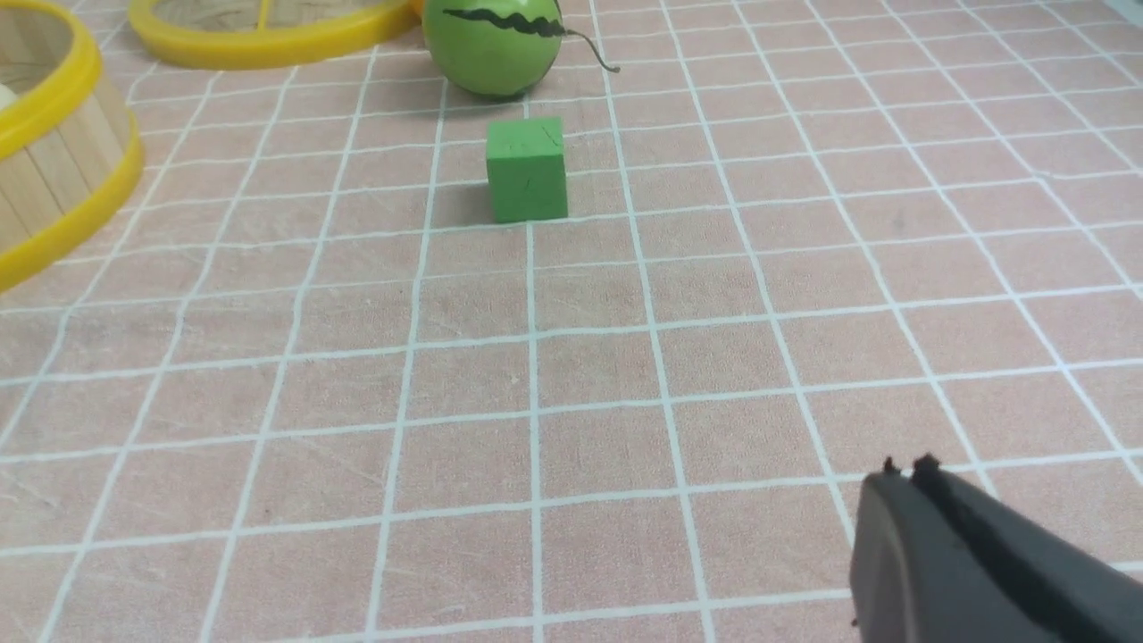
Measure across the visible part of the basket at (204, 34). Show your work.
Real size ≈ 16.9 cm
Edge pixels: (138, 35), (400, 35)
Size in the image = 400 - 138 = 262 px
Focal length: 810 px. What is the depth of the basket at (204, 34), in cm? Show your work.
Distance = focal length × real size / size in the image = 810 × 16.9 / 262 = 52.2 cm
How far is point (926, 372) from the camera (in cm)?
29.7
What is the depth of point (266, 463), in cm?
28.5
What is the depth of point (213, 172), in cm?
42.7
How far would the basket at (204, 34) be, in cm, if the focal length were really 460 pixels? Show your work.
Distance = focal length × real size / size in the image = 460 × 16.9 / 262 = 29.7 cm
